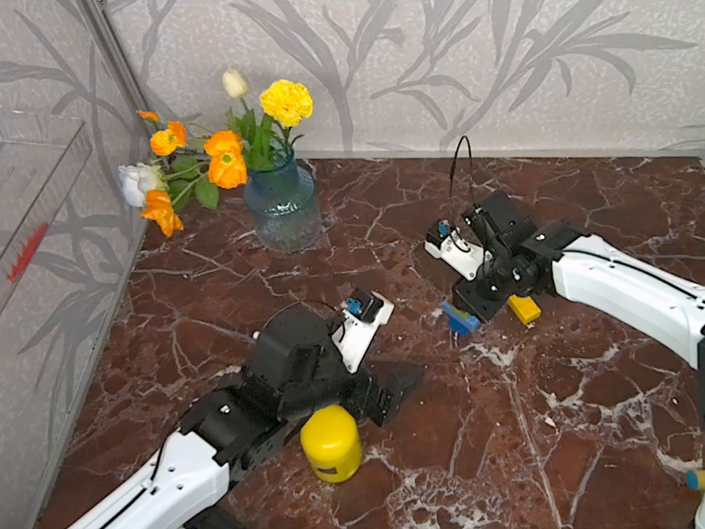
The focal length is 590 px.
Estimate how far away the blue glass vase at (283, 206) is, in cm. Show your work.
Physical size ~ 11.1 cm
Edge pixels: (251, 215), (315, 197)
Apparent size = sqrt((315 - 251)**2 + (215 - 197)**2) = 66 px
Distance from the camera = focal length * physical size / apparent size = 590 * 11.1 / 66 = 99.2 cm
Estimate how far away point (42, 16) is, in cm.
89.2
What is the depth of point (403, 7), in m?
1.024
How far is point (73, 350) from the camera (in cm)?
96.5
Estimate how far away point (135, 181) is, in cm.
81.1
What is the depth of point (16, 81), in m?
0.840
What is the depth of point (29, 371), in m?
0.859
